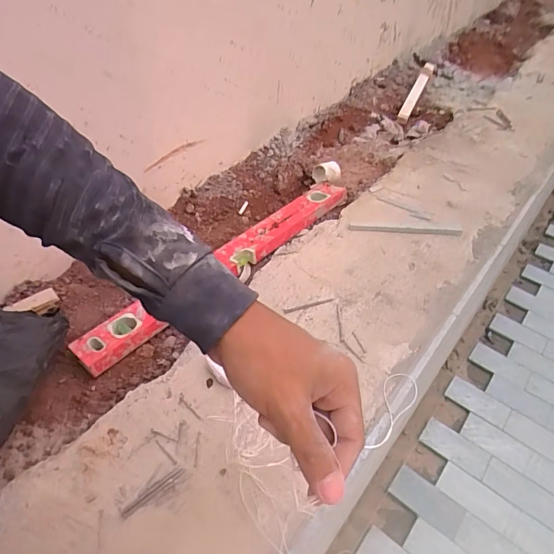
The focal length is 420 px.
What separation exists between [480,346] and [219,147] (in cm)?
128.5

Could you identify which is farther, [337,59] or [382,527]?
[382,527]

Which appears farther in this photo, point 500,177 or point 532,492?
point 532,492

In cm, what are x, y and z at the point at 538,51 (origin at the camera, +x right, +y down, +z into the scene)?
(84.2, -72.5, 136.6)

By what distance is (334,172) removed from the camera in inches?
35.37

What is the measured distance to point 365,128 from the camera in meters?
1.071

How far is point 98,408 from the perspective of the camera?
55.0 cm

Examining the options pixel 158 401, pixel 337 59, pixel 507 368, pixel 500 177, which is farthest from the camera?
pixel 507 368

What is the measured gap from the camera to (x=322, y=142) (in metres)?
1.014

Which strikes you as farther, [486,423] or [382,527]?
[486,423]

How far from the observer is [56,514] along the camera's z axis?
1.465 feet

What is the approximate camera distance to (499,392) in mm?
1450

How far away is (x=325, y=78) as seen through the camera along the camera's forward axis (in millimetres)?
997

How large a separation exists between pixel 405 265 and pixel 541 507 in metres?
0.996

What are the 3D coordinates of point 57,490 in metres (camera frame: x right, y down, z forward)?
(-0.239, 0.233, 0.462)

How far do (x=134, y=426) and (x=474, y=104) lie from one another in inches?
44.60

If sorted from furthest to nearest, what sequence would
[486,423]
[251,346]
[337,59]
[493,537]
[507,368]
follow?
[507,368] → [486,423] → [493,537] → [337,59] → [251,346]

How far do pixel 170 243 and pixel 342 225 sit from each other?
22.00 inches

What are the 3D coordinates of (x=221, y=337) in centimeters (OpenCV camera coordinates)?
(-3.2, 3.5, 24.7)

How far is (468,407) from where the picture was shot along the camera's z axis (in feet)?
4.624

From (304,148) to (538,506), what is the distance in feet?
3.906

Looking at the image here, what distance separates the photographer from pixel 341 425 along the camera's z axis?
0.255 m

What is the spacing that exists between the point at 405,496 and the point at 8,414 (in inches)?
43.09
